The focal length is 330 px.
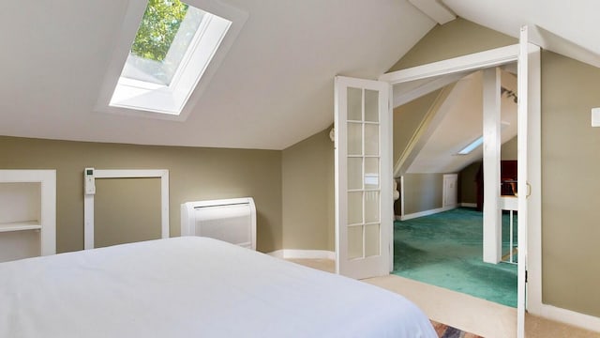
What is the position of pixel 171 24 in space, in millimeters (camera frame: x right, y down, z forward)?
(-907, -1013, 2314)

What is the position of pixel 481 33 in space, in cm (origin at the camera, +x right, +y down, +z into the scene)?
(146, -109, 265)

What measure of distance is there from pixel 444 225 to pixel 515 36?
4021 mm

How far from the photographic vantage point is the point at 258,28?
2172 millimetres

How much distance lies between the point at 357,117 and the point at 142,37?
189cm

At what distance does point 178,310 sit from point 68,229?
2.01 metres

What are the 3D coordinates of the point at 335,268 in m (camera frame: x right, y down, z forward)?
(0.35, 1.01, 3.32)

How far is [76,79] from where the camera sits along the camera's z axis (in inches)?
79.0

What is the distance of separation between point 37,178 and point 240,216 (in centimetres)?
164

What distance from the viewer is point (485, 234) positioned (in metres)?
3.69

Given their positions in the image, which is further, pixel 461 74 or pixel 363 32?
pixel 461 74

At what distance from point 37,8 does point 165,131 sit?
1.29 meters

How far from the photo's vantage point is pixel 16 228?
7.28 feet

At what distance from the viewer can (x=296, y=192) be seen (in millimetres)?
3889

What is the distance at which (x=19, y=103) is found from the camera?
203cm

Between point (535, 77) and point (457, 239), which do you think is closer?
point (535, 77)

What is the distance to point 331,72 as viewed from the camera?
9.50ft

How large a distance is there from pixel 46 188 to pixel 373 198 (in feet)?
8.87

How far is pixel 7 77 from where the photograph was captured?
184cm

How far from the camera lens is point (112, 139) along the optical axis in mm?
2641

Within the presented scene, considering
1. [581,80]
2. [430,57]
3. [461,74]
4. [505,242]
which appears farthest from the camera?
[505,242]

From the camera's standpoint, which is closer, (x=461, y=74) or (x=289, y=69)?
(x=289, y=69)

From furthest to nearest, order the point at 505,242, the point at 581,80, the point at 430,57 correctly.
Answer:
the point at 505,242
the point at 430,57
the point at 581,80
